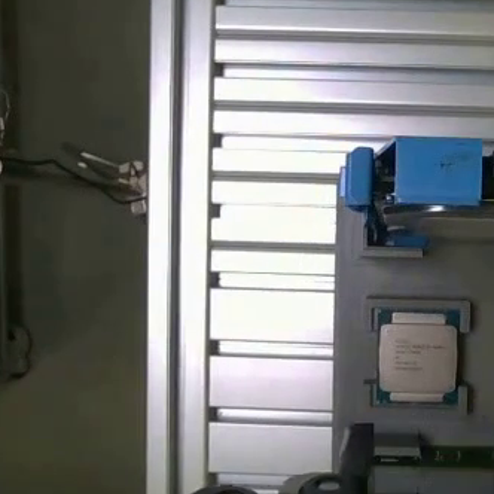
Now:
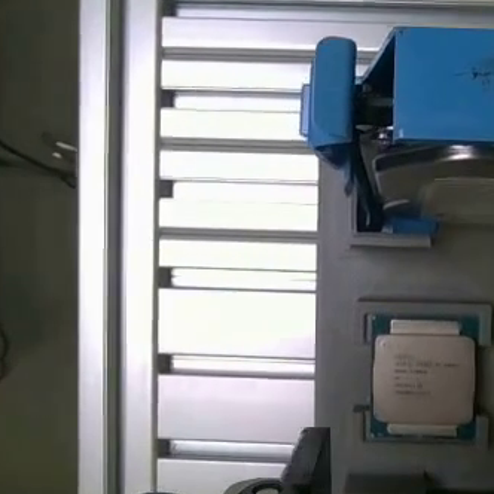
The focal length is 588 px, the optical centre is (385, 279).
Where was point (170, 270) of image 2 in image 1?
[218, 274]
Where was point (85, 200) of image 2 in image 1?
[154, 219]
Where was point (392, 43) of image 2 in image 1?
[393, 145]
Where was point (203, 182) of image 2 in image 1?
[245, 205]
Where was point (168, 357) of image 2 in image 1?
[217, 343]
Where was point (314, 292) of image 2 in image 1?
[333, 291]
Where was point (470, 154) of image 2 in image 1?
[441, 208]
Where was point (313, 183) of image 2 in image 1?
[332, 206]
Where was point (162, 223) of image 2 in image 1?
[214, 238]
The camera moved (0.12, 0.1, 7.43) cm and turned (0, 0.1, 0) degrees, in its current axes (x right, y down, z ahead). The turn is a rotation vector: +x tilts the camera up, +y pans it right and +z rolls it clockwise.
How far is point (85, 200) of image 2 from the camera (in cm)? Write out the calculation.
Same point in image 1: (154, 219)
Lens distortion: small
Corrected for the turn = (154, 219) rotated by (0, -0.1, 0) degrees = (153, 219)
Shift in x = 153 − 85 = 68 px
Pixels from centre = 153 − 385 = -232 px
Depth = (focal length × move right − pixels from centre × move ahead) ÷ shift = (588 × 0.12 − (-232) × 7.43) ÷ 68 = (70.56 − (-1723.76)) ÷ 68 = 1794.32 ÷ 68 = 26.4 cm
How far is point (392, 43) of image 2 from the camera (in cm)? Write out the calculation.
Same point in image 1: (393, 145)
Lens distortion: small
Corrected for the turn = (393, 145) rotated by (0, -0.1, 0) degrees = (392, 145)
Shift in y = 145 − 43 = 102 px
Pixels from centre = 145 − 279 = -134 px
Depth = (focal length × move down − pixels from centre × move ahead) ÷ shift = (588 × 0.1 − (-134) × 7.43) ÷ 102 = (58.8 − (-995.62)) ÷ 102 = 1054.42 ÷ 102 = 10.3 cm
